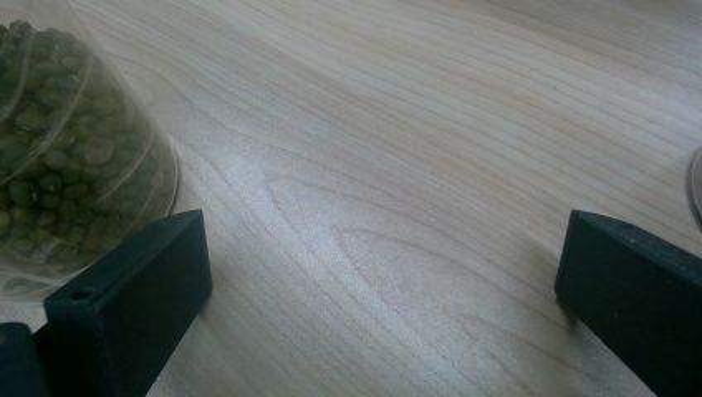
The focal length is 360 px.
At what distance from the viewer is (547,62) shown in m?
0.171

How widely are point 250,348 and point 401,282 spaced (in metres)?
0.053

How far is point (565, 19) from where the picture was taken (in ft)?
0.605

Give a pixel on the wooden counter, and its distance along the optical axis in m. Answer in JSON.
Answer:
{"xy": [414, 124], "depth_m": 0.154}

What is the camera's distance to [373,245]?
5.07 inches

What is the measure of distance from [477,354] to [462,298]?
1.7 cm

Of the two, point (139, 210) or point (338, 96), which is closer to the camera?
point (139, 210)

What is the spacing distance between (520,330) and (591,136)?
3.51 inches

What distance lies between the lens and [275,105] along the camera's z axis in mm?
161

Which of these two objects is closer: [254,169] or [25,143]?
[25,143]

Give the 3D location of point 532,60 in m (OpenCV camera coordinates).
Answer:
(0.087, -0.066, 0.171)

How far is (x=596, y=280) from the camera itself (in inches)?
3.00

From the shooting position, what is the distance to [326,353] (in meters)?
0.112

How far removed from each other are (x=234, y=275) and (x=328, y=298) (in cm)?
3.4

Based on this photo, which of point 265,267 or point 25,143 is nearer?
point 25,143

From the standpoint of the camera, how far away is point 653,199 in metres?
0.134

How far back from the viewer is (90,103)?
0.293 feet

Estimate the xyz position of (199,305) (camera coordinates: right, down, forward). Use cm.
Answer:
(-3.7, 2.6, 8.9)
